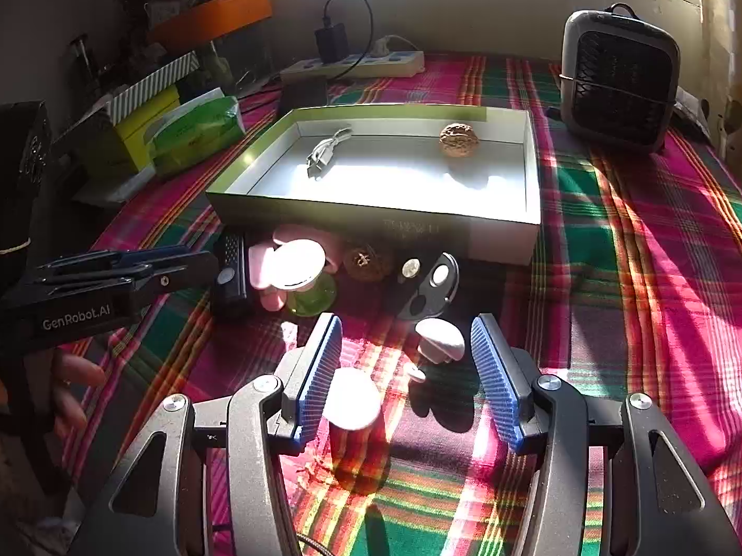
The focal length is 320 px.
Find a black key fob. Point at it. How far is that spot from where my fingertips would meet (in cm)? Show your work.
Where the fingertips would meet: at (406, 328), depth ≈ 12.9 cm
Black key fob: at (430, 287), depth ≈ 15.9 cm
Forward = object depth − fingertip depth = 15.9 − 12.9 = 3.0 cm
Right of the fingertips ≈ 1.2 cm
Down from the fingertips ≈ -1.3 cm
Distance = √(forward² + right² + down²) = √(3.0² + 1.2² + (-1.3)²) = 3.5 cm
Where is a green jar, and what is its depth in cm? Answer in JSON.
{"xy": [299, 266], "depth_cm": 16.5}
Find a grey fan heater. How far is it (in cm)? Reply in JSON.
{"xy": [618, 86], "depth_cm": 22.1}
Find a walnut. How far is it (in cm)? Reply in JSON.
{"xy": [367, 263], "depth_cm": 17.3}
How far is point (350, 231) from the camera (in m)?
0.200
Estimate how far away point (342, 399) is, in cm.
13.1
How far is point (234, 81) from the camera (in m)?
0.536
